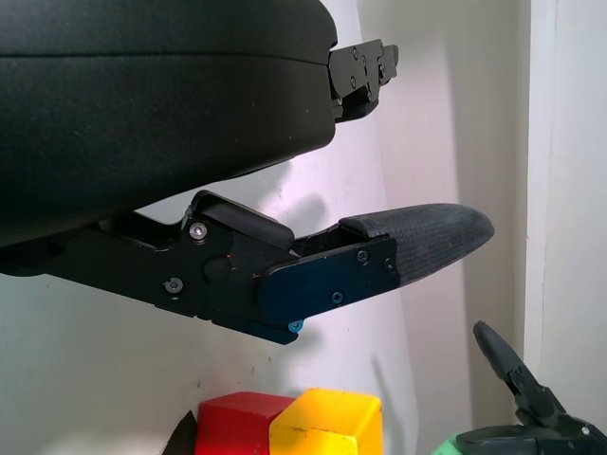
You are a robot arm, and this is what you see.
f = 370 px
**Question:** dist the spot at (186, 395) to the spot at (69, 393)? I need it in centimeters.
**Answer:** 7.2 cm or so.

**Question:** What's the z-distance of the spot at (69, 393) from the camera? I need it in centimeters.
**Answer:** That's 15.1 cm.

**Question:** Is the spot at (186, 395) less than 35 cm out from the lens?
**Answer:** Yes

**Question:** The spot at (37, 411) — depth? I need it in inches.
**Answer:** I'd say 5.5 in.

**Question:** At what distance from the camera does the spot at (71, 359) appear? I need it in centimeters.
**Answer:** Somewhere near 15.3 cm.

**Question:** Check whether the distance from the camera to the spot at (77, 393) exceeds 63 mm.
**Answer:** Yes

